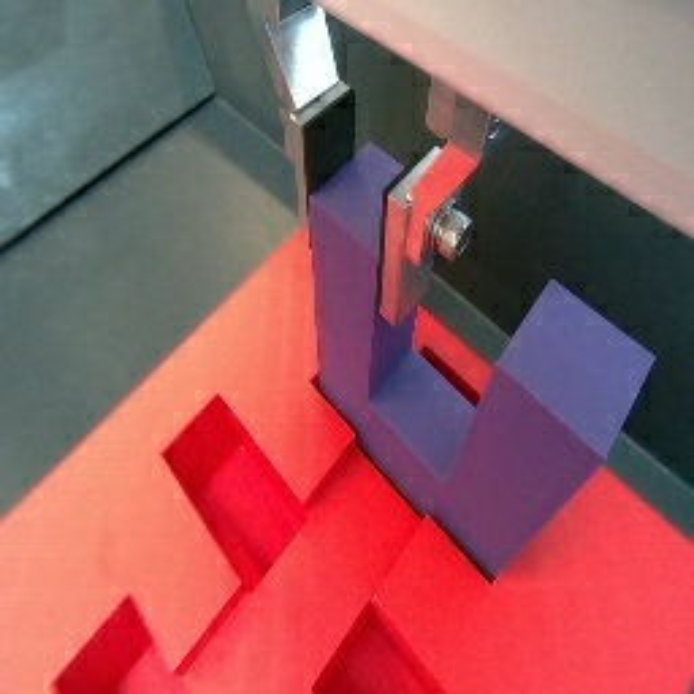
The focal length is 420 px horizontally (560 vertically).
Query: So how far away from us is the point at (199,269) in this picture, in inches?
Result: Looking through the camera, the point at (199,269) is about 12.5 in away.
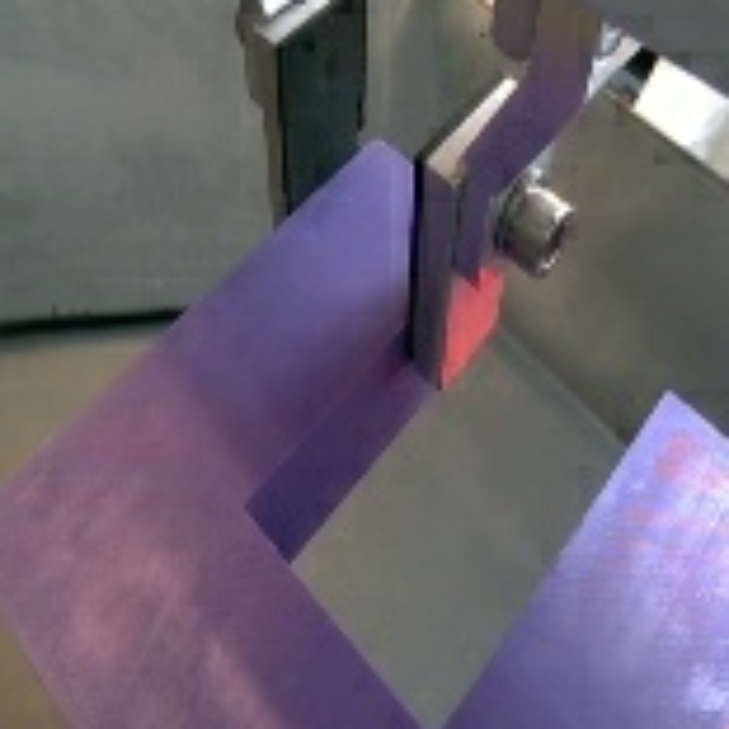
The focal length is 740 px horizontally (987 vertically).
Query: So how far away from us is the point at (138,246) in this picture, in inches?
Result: Looking through the camera, the point at (138,246) is about 13.0 in away.
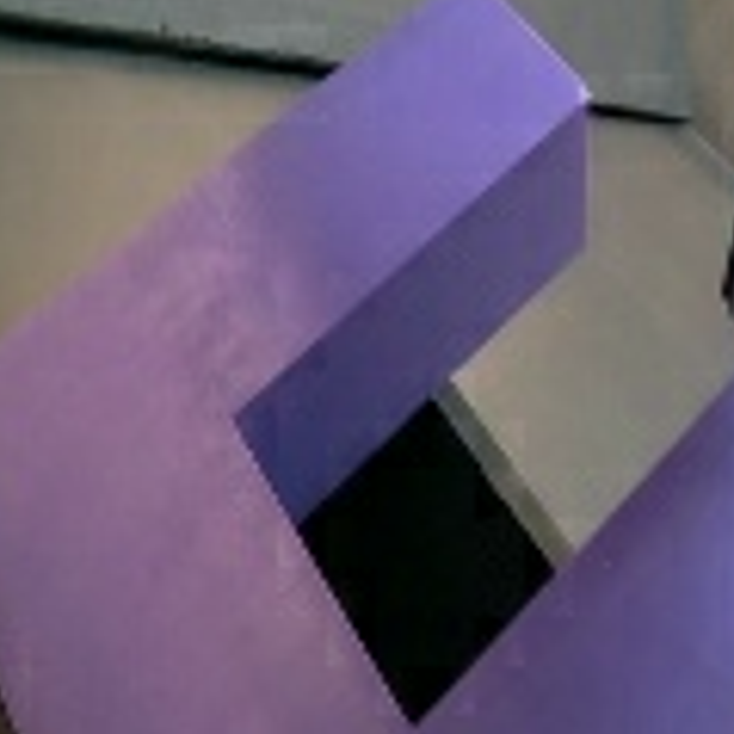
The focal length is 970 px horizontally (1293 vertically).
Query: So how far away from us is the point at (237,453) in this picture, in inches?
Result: Looking through the camera, the point at (237,453) is about 5.0 in away.
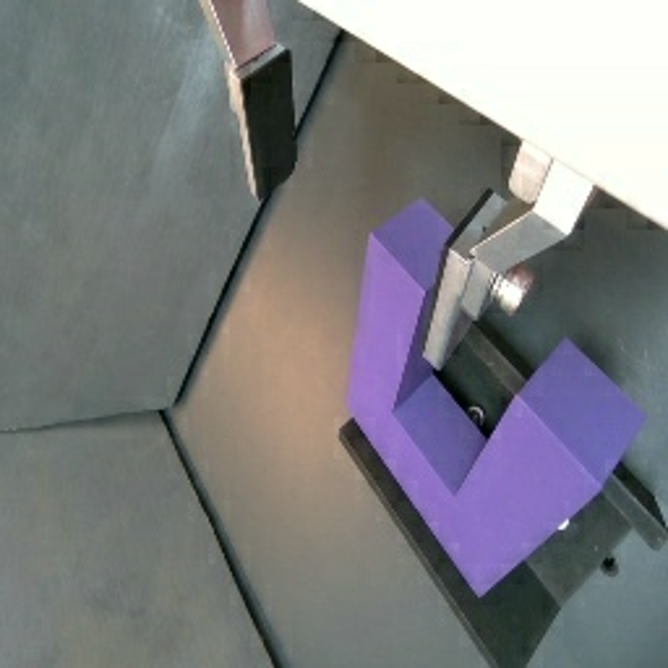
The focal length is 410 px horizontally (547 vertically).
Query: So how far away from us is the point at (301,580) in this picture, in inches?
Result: Looking through the camera, the point at (301,580) is about 11.3 in away.
